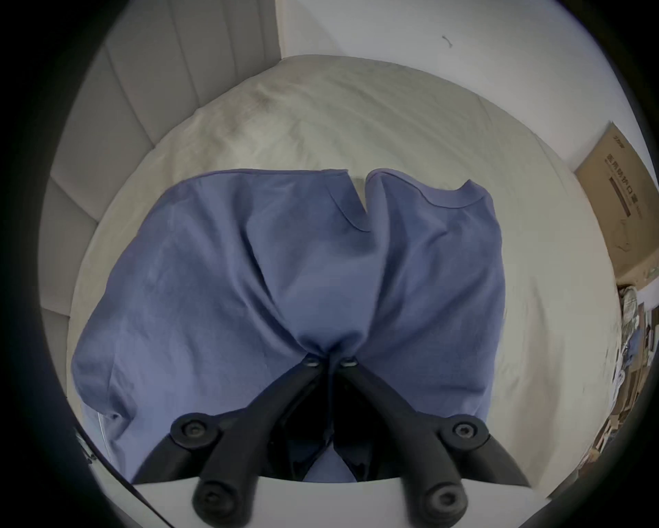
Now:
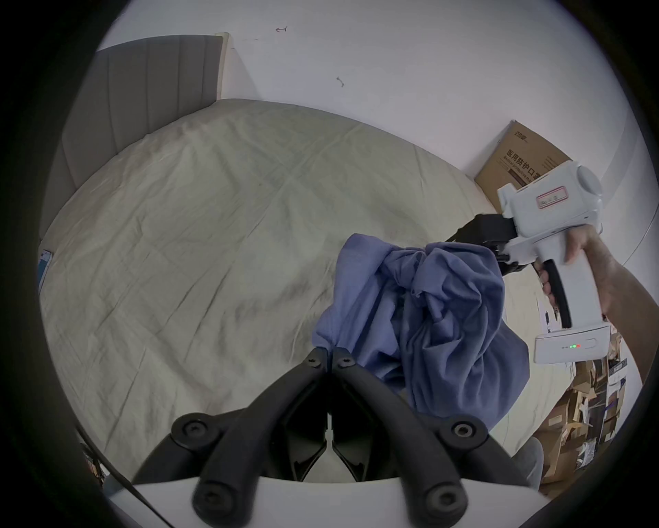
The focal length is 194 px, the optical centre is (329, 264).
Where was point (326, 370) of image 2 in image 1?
on the gripper
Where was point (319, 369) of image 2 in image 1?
on the gripper
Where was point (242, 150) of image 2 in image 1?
[413, 145]
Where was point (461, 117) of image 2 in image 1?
out of view
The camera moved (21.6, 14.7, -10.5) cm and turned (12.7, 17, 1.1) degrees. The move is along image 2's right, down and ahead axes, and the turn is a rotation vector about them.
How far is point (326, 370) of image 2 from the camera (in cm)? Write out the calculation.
Match in image 1: it moves with the camera, so can't triangulate
Estimated depth ≈ 8.2 cm
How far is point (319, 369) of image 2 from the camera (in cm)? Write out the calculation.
Match in image 1: it moves with the camera, so can't triangulate
Estimated depth ≈ 8.1 cm
